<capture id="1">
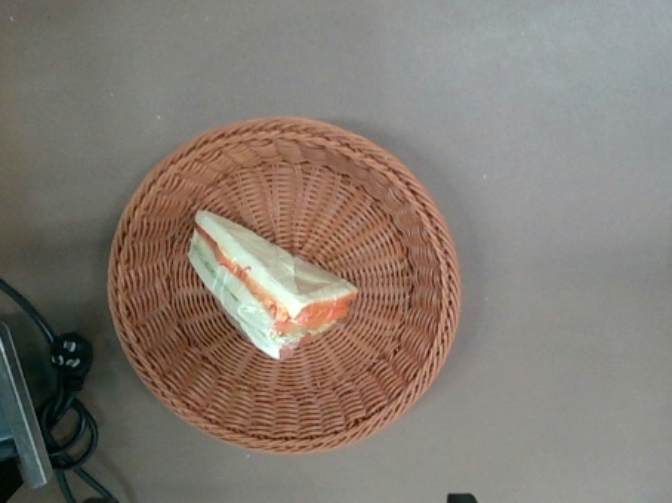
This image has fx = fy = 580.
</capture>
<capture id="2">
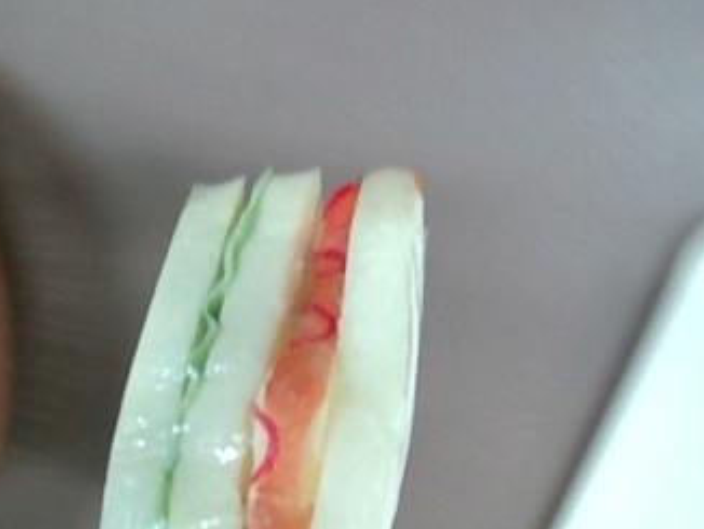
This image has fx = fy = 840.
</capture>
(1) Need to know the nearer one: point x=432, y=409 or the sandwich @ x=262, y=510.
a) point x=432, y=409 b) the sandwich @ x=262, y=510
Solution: b)
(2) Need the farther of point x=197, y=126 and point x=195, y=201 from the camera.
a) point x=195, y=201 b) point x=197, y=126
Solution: b)
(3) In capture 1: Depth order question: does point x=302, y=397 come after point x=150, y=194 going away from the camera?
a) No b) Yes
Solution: b)
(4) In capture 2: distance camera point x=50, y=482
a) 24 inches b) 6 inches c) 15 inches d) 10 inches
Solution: c)
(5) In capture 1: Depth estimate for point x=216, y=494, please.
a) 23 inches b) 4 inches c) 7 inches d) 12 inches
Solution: a)
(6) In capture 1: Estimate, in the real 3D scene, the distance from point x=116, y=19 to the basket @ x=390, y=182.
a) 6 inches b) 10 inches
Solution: b)
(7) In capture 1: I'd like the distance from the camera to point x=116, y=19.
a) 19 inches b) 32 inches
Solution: a)
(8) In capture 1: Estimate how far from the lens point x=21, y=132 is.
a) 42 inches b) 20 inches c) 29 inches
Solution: b)
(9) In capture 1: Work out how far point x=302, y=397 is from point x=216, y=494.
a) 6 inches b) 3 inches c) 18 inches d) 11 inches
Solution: a)
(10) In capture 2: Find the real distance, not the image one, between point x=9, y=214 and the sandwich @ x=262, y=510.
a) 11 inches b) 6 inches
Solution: a)
